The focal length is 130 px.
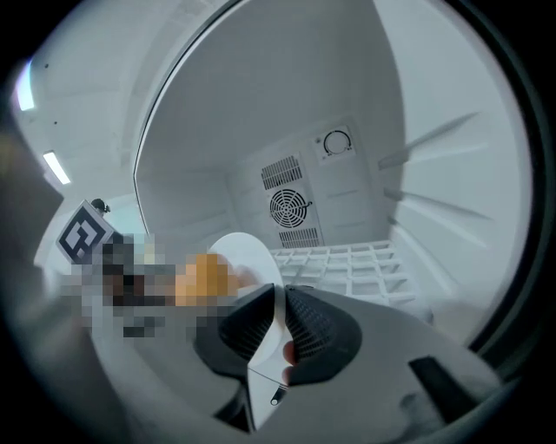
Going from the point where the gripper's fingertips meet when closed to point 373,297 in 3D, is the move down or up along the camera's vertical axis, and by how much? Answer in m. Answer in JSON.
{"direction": "down", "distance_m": 0.023}

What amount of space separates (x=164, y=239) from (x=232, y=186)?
20.0 centimetres

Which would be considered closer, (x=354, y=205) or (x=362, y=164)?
(x=362, y=164)

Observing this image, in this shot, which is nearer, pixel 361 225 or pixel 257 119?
pixel 257 119

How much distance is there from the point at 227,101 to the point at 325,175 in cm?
18.4

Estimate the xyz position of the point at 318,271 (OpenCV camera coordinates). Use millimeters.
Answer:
(54, 73, 168)

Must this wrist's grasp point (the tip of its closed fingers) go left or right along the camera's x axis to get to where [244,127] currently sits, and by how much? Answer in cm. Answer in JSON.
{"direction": "left", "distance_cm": 4.4}

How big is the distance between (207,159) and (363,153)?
276 mm

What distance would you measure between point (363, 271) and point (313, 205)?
0.472 feet

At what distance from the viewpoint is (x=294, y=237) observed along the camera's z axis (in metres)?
0.286

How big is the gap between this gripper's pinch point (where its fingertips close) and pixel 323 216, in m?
0.174

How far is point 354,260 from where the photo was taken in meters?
0.166

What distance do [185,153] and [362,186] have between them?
0.291m

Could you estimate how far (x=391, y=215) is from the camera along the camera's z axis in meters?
0.151

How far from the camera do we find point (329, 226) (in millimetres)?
243

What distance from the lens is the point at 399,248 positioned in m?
0.135

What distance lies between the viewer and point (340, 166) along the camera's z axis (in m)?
0.203

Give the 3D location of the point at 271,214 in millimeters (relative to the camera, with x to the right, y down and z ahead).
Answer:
(-16, -10, 280)

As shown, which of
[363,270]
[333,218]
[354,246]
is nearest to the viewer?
[363,270]

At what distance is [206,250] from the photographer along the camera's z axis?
273mm

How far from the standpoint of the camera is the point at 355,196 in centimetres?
20.5

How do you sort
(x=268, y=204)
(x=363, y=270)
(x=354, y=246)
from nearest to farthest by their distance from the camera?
(x=363, y=270), (x=354, y=246), (x=268, y=204)

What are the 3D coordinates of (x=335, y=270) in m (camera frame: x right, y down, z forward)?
(0.075, 0.069, 0.159)

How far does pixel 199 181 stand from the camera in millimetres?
274

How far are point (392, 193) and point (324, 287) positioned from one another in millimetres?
143

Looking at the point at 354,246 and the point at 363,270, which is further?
the point at 354,246

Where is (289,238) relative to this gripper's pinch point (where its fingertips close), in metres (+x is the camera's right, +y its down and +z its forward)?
(0.031, -0.010, 0.185)
